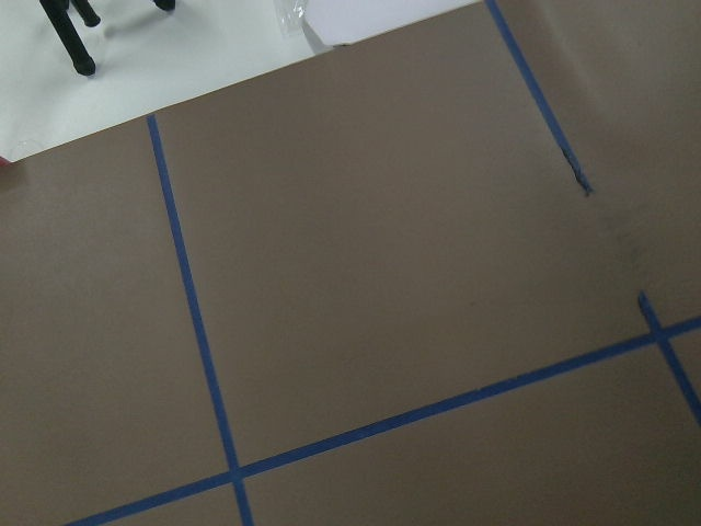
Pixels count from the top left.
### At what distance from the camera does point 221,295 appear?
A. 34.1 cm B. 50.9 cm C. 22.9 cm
B.

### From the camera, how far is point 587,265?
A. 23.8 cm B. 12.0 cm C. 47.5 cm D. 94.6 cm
C.

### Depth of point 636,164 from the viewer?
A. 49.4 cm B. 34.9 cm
A.

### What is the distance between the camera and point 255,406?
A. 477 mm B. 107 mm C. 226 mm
A.

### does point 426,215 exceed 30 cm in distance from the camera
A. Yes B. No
A.

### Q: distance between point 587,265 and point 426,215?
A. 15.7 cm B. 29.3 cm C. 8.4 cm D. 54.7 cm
A.

